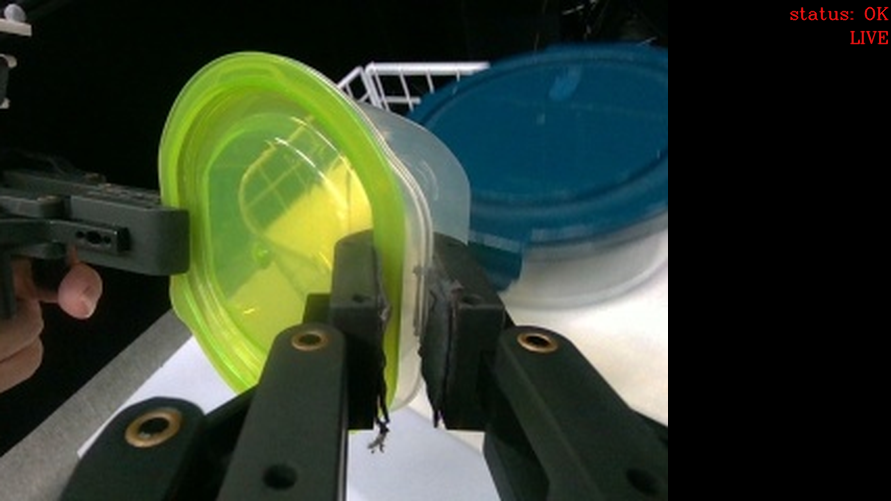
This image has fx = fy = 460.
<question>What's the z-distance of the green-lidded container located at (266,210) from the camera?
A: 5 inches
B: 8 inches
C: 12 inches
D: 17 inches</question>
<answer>A</answer>
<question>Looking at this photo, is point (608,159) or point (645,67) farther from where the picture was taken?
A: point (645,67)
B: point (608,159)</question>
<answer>A</answer>
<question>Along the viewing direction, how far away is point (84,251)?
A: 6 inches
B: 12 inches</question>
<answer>A</answer>
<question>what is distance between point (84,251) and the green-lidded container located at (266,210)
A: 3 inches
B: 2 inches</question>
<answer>A</answer>
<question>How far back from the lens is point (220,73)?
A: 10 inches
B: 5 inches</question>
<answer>B</answer>
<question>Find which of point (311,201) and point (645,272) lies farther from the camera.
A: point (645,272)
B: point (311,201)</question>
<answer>A</answer>
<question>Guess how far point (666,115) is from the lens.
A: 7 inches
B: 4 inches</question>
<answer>A</answer>
